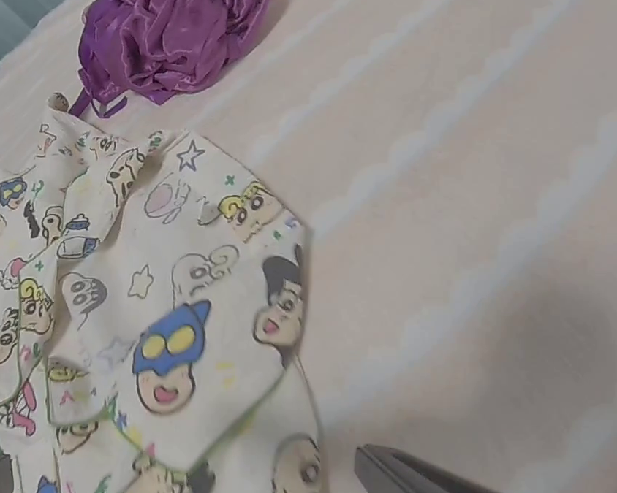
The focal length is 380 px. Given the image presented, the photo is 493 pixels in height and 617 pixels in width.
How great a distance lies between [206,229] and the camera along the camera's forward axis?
228 mm

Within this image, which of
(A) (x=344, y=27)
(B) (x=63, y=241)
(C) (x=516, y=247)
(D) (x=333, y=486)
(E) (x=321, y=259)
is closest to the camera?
(D) (x=333, y=486)

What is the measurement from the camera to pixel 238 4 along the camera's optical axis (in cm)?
30.9

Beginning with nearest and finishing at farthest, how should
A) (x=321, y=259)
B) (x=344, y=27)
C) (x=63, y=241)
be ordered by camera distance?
(x=321, y=259), (x=63, y=241), (x=344, y=27)

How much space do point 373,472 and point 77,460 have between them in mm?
168

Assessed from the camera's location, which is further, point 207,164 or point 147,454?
point 207,164

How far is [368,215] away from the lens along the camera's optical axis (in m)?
0.20

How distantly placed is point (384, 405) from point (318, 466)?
0.121 feet

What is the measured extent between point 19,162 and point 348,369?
487 millimetres

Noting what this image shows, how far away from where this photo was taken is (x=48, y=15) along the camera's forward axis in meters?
0.82

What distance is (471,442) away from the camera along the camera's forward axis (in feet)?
0.46

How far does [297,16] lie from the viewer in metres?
0.32

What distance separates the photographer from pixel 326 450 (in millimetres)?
151

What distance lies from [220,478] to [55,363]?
144 mm

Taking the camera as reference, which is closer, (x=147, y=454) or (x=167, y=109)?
(x=147, y=454)

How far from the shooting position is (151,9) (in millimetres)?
293

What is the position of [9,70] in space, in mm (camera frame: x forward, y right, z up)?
(726, -736, 489)

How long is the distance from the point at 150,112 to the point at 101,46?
0.297ft

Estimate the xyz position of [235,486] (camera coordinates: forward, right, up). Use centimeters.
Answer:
(14.5, -2.6, -10.4)

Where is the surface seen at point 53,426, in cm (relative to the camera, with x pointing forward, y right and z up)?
(16.9, -14.0, -10.6)

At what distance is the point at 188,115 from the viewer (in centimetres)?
29.9

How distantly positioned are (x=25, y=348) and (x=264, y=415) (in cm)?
18.3
